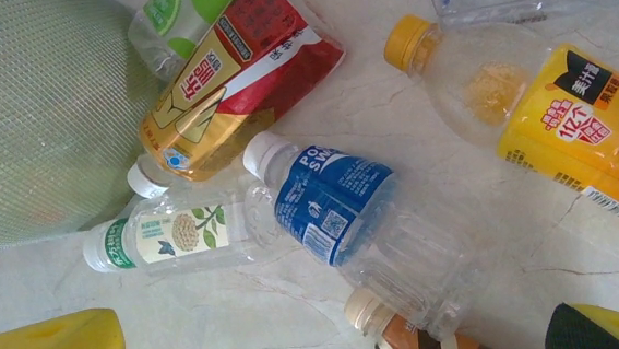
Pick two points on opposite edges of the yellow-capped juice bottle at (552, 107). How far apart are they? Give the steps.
Real span ≈ 5.8 cm
Endpoints: (522, 166), (581, 51)
Span in pixels = sqrt((581 - 522)^2 + (166 - 51)^2) = 129 px
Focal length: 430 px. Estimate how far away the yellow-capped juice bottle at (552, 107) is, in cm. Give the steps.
Depth = focal length * real span / span in pixels = 430 * 5.8 / 129 = 19.3 cm
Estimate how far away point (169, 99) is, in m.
0.275
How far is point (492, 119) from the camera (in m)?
0.207
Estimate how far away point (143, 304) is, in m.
0.370
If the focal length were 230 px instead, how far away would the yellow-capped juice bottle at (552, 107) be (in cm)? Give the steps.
Depth = focal length * real span / span in pixels = 230 * 5.8 / 129 = 10.3 cm
